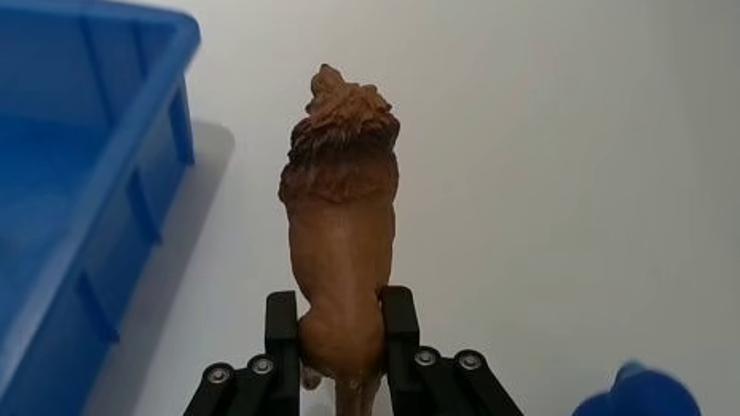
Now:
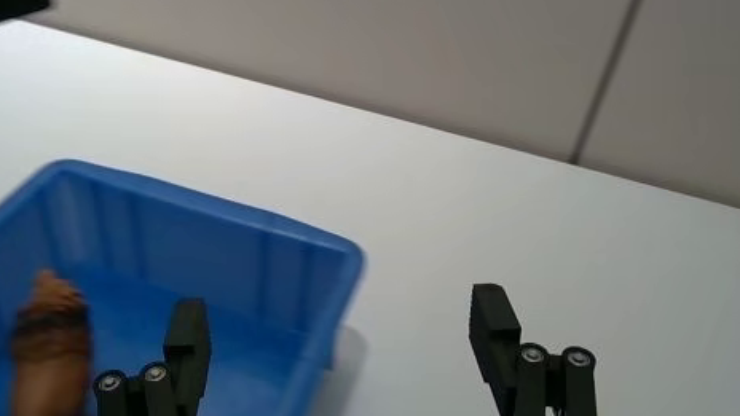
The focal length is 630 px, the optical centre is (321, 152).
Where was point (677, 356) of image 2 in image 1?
[559, 104]
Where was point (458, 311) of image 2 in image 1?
hidden
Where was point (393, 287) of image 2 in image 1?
[261, 81]
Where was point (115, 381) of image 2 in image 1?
on the gripper
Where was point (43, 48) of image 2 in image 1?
out of view
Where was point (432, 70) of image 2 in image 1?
out of view
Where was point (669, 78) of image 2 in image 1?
out of view
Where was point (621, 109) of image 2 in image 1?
out of view
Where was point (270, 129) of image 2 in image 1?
out of view
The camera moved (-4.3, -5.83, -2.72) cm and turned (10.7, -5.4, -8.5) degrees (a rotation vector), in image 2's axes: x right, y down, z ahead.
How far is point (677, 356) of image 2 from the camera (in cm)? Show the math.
Same point in image 1: (559, 104)
Lens distortion: small
With the camera's turn undone = (559, 104) rotated by (-10.7, 5.4, 8.5) degrees = (628, 264)
Shift in y = 264 - 356 = -92 px
Pixels from centre = 264 - 152 = 112 px
Depth = (focal length * move down - pixels from centre * move ahead) / shift = (630 * (-5.83) - 112 * (-2.72)) / (-92) = (-3672.9 - (-304.64)) / (-92) = -3368.26 / (-92) = 36.6 cm
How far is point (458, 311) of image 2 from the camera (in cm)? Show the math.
Same point in image 1: hidden, so can't triangulate
Estimated depth ≈ 37.3 cm
